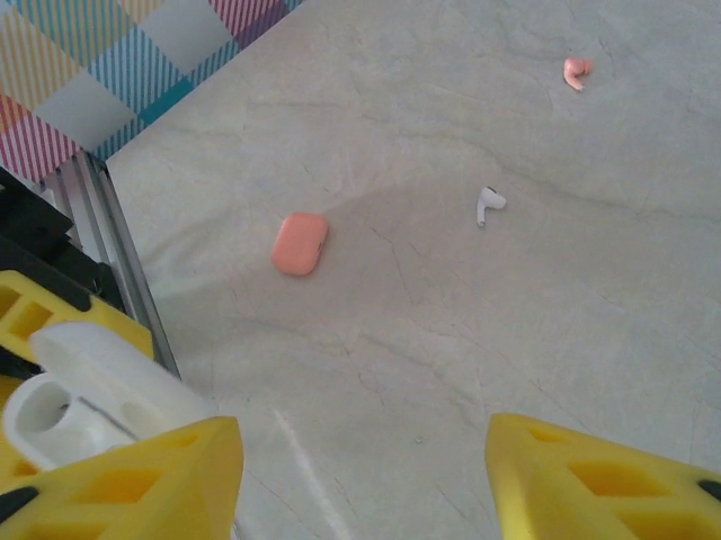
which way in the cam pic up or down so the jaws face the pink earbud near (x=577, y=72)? Up.
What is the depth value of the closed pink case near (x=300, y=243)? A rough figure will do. Roughly 40cm.
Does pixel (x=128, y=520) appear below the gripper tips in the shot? Yes.
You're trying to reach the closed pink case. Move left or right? Left.
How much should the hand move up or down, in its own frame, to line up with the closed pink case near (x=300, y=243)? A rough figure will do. Down: 8cm.
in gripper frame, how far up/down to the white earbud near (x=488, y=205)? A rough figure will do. Down: 4cm.
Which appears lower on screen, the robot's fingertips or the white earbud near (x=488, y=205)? The robot's fingertips.
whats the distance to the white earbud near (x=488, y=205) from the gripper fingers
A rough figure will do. Roughly 31cm.
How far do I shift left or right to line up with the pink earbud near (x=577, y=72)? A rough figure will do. Right: 19cm.
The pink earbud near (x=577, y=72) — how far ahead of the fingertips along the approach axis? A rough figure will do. Roughly 35cm.
